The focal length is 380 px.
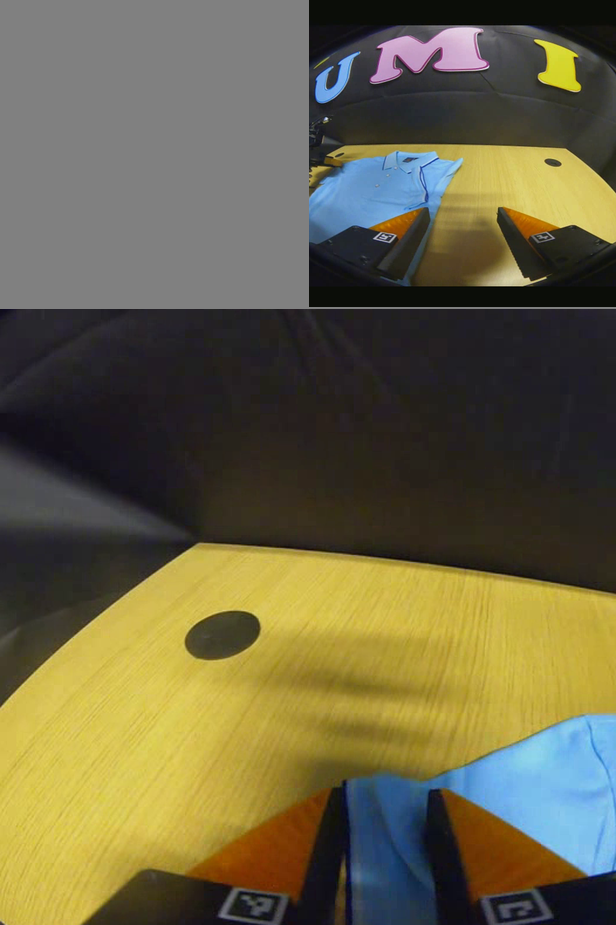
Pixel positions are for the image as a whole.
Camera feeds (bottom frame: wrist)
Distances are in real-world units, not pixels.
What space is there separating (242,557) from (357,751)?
20.8cm

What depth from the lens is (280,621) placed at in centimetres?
24.0

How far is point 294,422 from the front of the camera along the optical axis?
19.2 centimetres

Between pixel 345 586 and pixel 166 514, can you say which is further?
pixel 166 514

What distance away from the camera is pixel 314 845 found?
0.095 metres

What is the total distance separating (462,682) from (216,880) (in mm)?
159

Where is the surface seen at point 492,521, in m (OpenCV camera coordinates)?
(0.110, -0.069, 0.207)

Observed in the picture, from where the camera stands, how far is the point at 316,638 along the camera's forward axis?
22.4 centimetres

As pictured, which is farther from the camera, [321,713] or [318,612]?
[318,612]

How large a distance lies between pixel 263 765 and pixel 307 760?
0.021 m

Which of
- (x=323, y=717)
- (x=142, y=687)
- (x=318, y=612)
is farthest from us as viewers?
(x=318, y=612)

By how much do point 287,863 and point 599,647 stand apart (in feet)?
0.723

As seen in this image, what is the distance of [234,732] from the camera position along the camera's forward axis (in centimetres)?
17.8

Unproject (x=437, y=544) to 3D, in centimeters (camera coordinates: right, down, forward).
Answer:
(8.6, -5.7, 24.3)

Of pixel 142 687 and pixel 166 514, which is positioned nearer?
pixel 142 687

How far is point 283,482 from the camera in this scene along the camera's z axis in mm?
239

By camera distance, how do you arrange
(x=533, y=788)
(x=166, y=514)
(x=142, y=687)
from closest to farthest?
1. (x=533, y=788)
2. (x=142, y=687)
3. (x=166, y=514)

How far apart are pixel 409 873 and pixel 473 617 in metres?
0.173

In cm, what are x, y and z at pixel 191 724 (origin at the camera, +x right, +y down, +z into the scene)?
(-6.3, 6.1, 18.4)

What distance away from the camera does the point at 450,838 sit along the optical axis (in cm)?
9.1

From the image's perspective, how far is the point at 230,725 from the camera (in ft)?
0.596

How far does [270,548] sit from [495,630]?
19.6cm

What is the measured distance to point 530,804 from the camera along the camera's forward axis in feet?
0.386
